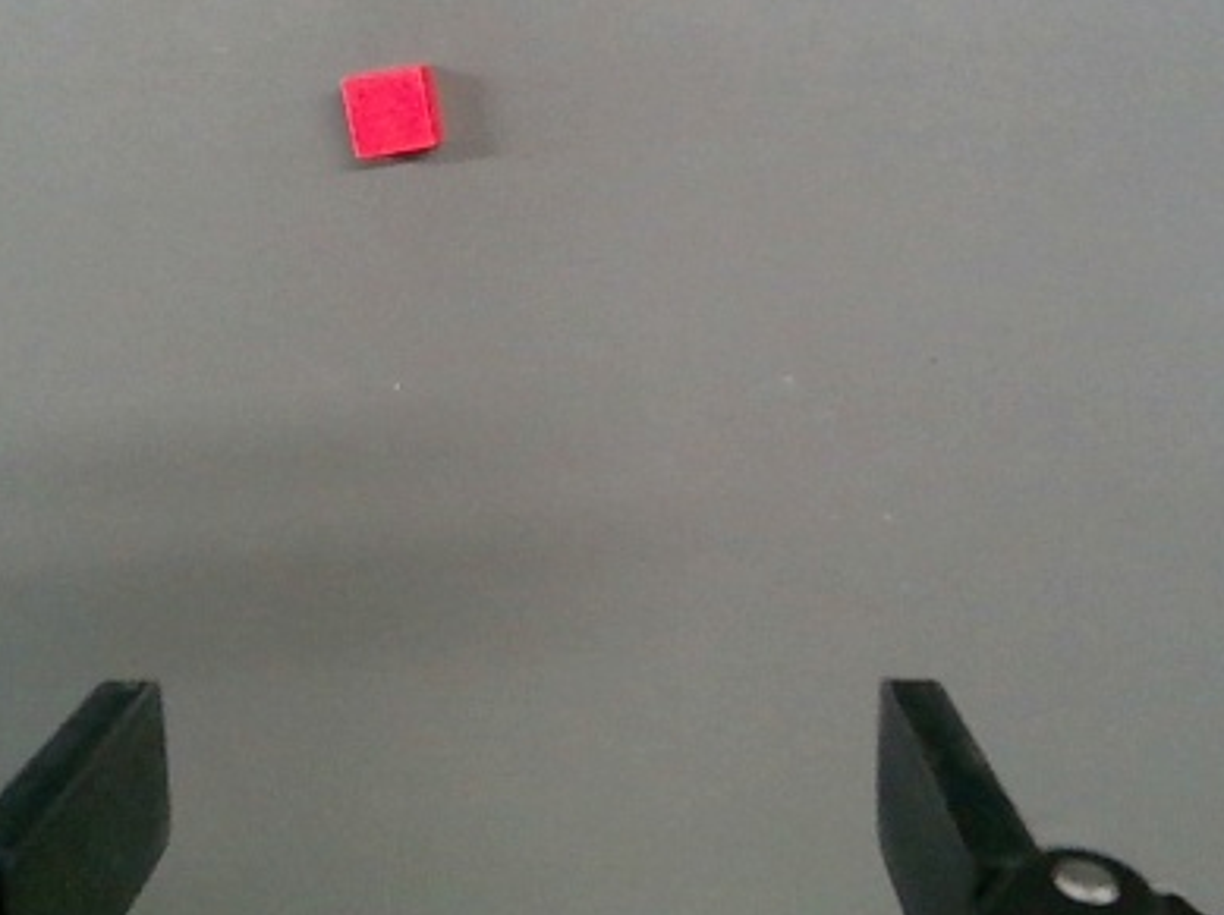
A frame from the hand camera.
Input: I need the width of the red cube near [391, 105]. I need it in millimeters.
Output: 42 mm
